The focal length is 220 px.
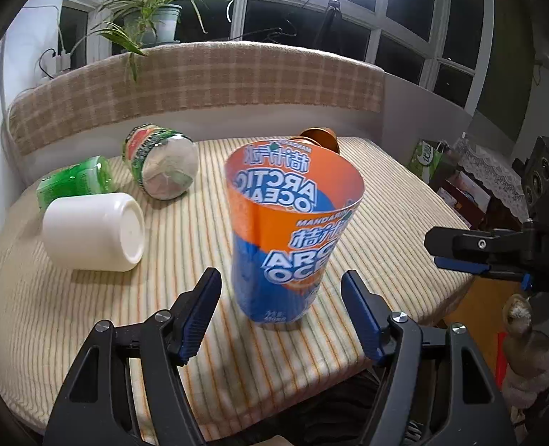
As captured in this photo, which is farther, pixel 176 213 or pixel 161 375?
pixel 176 213

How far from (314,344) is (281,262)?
0.333 feet

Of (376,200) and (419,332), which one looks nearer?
(419,332)

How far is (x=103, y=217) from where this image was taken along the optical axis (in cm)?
13.8

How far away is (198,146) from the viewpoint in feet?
1.238

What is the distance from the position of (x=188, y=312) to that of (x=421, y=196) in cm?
41.3

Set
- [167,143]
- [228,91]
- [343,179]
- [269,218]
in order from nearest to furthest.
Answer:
[269,218] → [343,179] → [167,143] → [228,91]

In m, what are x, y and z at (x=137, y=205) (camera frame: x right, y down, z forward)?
(-0.132, -0.016, 0.184)

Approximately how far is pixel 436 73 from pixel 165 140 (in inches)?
88.36

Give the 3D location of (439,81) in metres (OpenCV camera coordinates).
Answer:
(1.504, -1.282, 1.263)

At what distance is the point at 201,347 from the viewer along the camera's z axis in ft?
0.473

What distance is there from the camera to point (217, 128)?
0.422 m

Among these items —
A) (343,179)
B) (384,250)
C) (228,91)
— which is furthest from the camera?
(228,91)

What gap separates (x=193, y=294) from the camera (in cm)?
9.3

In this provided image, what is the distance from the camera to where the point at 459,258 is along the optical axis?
0.319 ft

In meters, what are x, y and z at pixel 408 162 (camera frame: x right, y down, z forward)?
(0.528, -0.237, 0.734)

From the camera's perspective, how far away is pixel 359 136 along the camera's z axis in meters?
0.569

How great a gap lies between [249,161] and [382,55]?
1.687m

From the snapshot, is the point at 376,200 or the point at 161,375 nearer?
the point at 161,375

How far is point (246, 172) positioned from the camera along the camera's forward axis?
4.75 inches

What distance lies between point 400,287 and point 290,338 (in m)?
0.131

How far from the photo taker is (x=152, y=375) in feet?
0.151

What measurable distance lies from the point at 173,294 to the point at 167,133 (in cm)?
17.2
